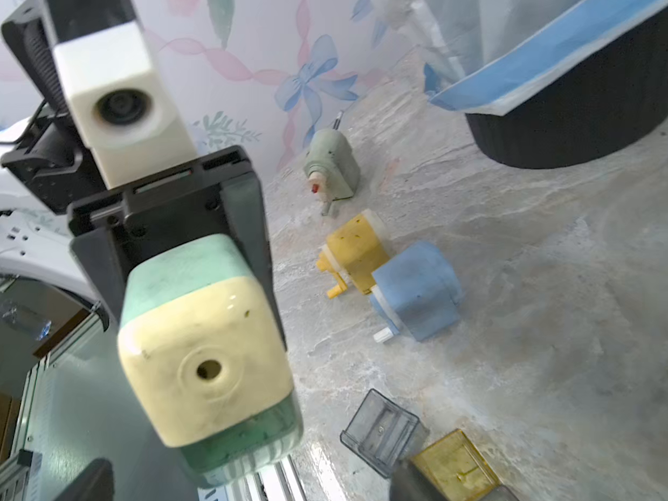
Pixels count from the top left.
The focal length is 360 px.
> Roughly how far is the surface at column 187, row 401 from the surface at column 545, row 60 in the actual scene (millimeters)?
About 339 millimeters.
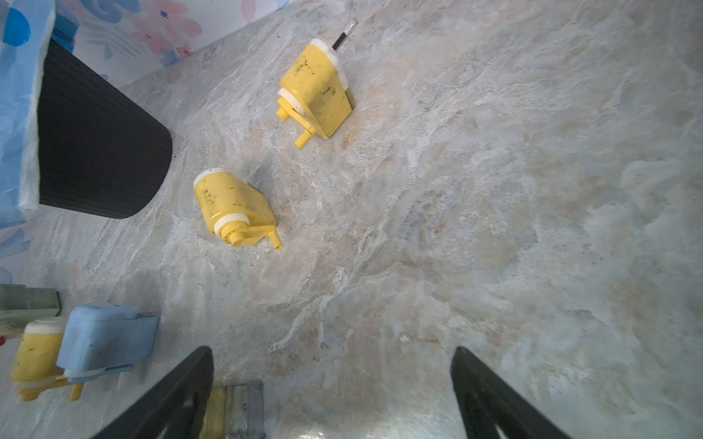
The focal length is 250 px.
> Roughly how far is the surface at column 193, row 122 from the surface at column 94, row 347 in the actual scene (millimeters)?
About 340 millimeters.
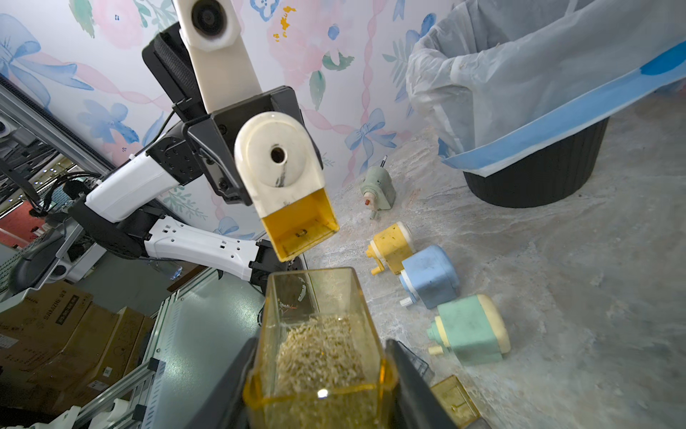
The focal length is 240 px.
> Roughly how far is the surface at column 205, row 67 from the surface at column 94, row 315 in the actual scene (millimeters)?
About 2542 millimeters.
